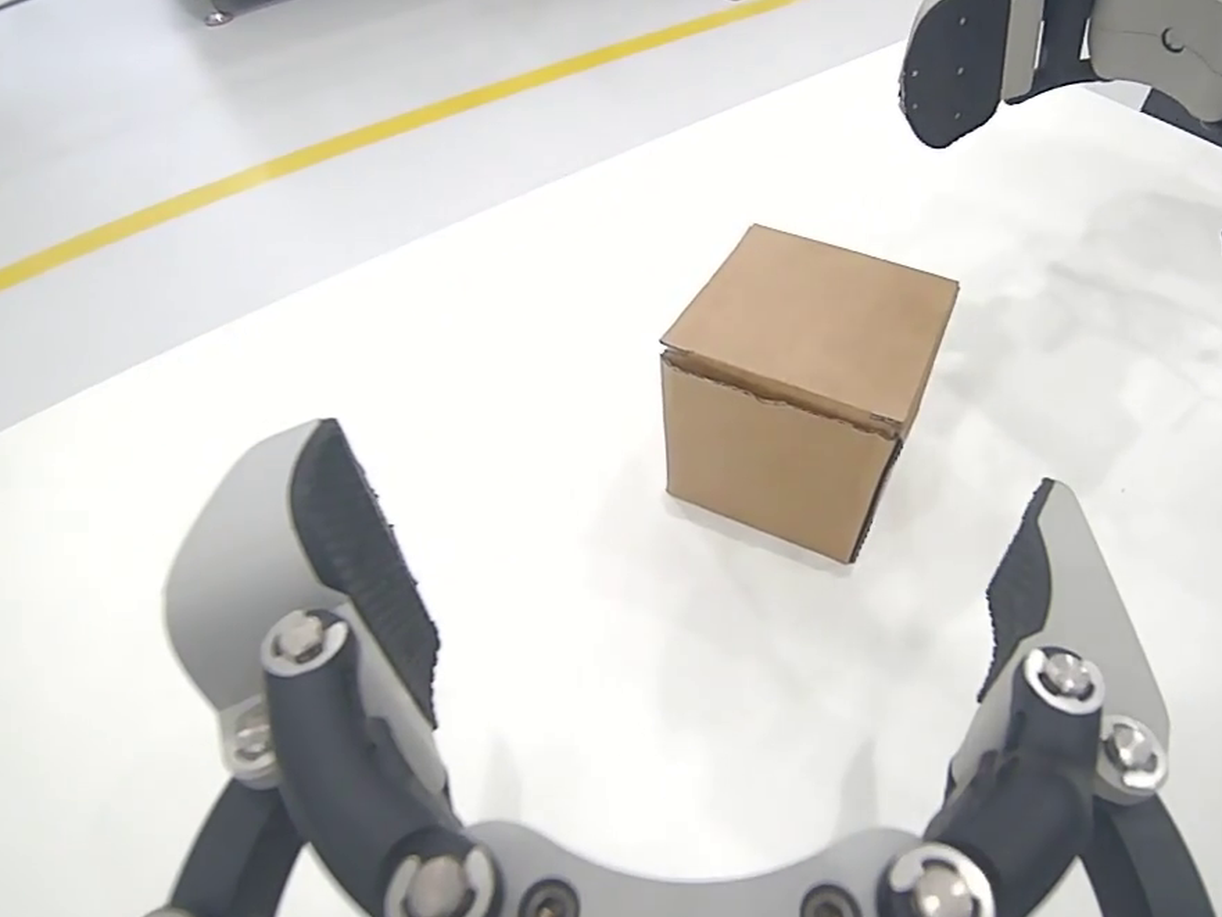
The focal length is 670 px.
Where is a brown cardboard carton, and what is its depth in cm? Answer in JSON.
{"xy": [799, 360], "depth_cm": 21.0}
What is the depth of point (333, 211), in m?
1.529
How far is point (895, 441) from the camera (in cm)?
19.9
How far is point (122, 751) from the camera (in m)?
0.221
